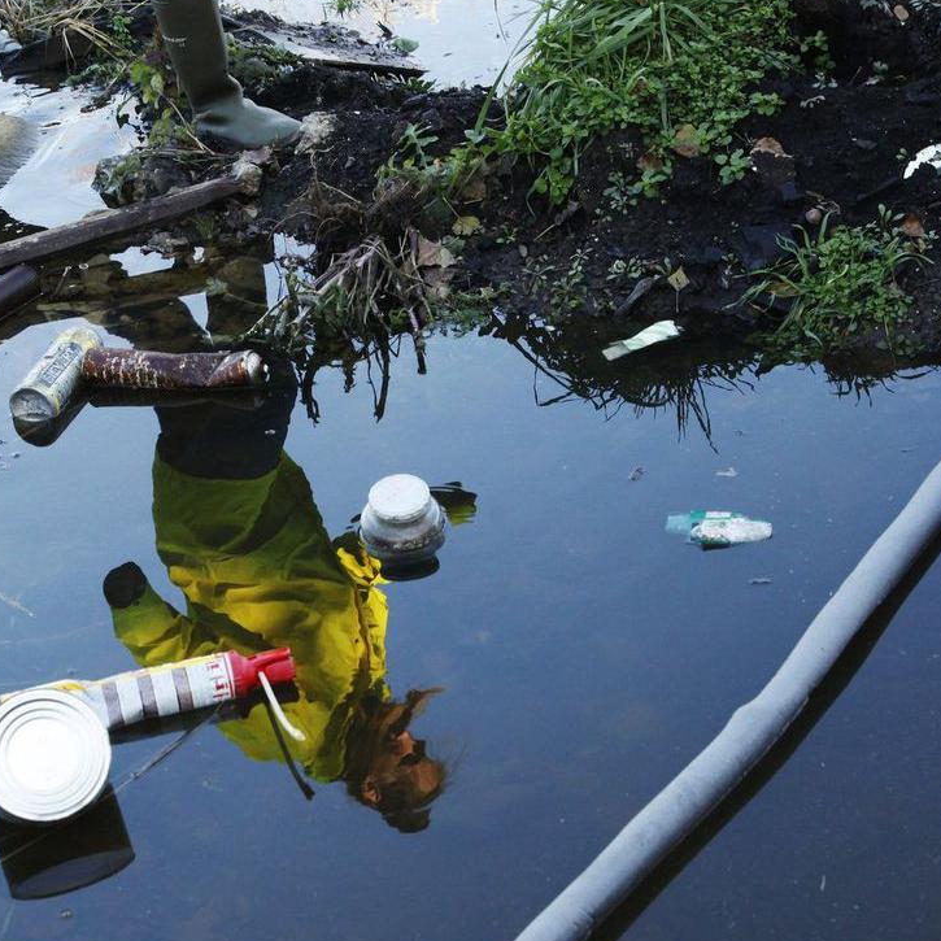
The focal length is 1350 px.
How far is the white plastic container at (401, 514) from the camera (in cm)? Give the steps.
Endpoints: (403, 473), (403, 566)
True span ≈ 25.4 cm
Span in pixels = 566 - 473 = 93 px
Depth = focal length · true span / span in pixels = 1350 · 25.4 / 93 = 368.7 cm
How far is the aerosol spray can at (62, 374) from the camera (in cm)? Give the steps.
Endpoints: (96, 328), (20, 424)
True span ≈ 40.2 cm
Span in pixels = √((96 - 20)² + (424 - 328)²) = 122 px
Depth = focal length · true span / span in pixels = 1350 · 40.2 / 122 = 444.8 cm
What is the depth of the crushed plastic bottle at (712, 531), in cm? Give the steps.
Endpoints: (665, 528), (773, 528)
True span ≈ 29.6 cm
Span in pixels = 773 - 665 = 108 px
Depth = focal length · true span / span in pixels = 1350 · 29.6 / 108 = 370.0 cm
